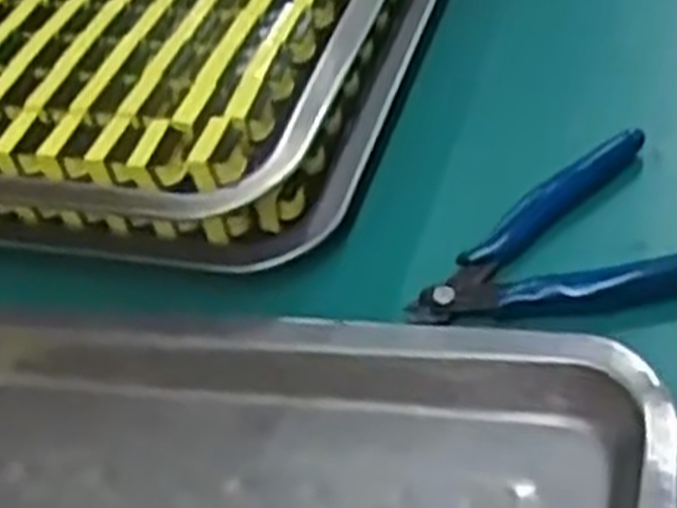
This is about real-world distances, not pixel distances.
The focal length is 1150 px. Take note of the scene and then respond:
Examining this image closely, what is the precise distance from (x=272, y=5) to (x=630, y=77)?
441 millimetres

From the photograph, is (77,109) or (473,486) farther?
(77,109)

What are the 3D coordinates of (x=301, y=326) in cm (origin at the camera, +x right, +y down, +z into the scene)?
(-1.2, 2.4, 39.2)

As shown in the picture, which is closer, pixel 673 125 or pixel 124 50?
pixel 124 50

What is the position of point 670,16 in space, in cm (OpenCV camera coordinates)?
(23.5, -16.8, 79.1)

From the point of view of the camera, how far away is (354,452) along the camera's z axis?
1.228ft

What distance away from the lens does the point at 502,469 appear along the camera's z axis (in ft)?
1.176

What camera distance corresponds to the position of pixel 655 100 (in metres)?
0.882

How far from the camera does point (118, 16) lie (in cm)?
49.9

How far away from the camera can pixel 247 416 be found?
393 millimetres

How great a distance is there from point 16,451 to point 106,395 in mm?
34

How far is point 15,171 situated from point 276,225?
102 mm

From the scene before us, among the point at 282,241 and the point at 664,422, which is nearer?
the point at 664,422

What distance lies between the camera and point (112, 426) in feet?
1.315

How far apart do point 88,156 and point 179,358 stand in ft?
0.298

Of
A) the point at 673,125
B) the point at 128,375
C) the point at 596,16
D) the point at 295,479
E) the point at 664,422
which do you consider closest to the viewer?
the point at 664,422

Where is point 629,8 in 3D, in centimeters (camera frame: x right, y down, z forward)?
(20.3, -17.2, 78.3)

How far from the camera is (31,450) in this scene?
40.2cm

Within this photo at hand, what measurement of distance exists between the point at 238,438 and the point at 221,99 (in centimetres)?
13.2

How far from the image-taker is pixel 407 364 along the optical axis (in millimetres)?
380

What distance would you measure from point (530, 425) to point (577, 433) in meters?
0.015

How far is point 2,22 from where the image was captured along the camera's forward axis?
20.07 inches

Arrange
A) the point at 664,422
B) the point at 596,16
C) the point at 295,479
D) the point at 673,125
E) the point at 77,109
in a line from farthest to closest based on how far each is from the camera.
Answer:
the point at 673,125 > the point at 596,16 > the point at 77,109 > the point at 295,479 > the point at 664,422
